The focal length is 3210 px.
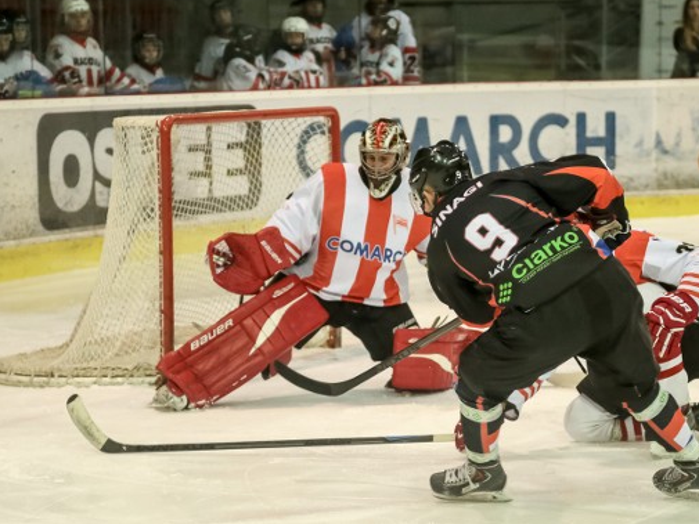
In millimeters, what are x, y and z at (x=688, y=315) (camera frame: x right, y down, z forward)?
(816, 130, 7717)

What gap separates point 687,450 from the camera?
6967mm

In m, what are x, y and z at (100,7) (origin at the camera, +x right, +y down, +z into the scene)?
(-1.22, -1.25, 15.75)

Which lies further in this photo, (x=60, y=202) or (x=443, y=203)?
(x=60, y=202)

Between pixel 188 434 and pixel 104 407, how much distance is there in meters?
0.72

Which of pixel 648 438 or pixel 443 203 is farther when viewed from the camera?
pixel 648 438

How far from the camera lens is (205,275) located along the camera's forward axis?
11.8m

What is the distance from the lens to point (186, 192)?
39.2ft

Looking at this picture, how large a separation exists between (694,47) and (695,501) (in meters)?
11.9

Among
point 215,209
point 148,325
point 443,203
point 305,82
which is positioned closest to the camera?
point 443,203

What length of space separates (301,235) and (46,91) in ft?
17.1

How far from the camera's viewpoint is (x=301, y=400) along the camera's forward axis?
963cm

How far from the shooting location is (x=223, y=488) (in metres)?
7.58

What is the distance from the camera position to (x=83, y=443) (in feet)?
27.9

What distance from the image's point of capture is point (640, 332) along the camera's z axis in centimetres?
682

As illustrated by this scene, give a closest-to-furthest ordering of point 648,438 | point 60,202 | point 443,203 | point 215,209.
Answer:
point 443,203, point 648,438, point 215,209, point 60,202

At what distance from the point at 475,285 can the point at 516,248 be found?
32cm

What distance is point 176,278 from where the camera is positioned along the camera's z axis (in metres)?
11.9

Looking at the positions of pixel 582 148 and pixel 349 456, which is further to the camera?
pixel 582 148

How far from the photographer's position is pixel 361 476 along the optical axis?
7.74 meters

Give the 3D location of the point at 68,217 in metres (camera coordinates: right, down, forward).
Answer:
(-1.27, -0.20, 14.53)

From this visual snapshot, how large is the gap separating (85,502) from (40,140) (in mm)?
6985

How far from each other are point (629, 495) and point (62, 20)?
334 inches
